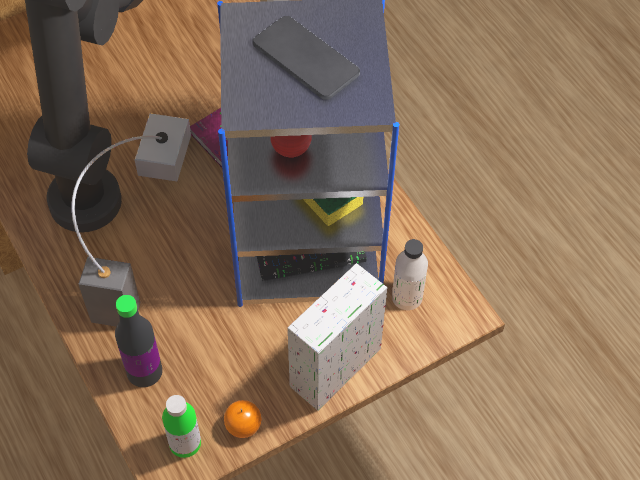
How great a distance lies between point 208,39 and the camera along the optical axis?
2.349 m

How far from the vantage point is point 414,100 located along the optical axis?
335.8 centimetres

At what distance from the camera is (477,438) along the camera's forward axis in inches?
110.24

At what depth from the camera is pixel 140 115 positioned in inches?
88.34

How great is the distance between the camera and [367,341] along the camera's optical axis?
1.891 metres

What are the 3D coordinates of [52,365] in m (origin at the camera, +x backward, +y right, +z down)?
(-2.899, -0.665, 0.312)

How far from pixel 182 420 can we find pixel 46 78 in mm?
577

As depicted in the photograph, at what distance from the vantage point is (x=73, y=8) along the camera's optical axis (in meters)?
1.725

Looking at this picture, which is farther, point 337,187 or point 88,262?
point 88,262

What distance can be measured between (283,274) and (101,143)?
38.3 cm

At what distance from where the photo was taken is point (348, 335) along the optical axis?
70.73 inches

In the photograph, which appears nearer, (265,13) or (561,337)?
(265,13)

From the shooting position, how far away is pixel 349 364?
1.892 m

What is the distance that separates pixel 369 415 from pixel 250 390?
94.4 centimetres

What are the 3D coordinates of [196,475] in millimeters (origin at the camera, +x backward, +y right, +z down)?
(-1854, -196, 375)

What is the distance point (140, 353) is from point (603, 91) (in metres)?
1.994

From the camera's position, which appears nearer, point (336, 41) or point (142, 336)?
point (336, 41)

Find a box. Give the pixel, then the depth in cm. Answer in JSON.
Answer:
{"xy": [336, 336], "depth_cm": 175.5}
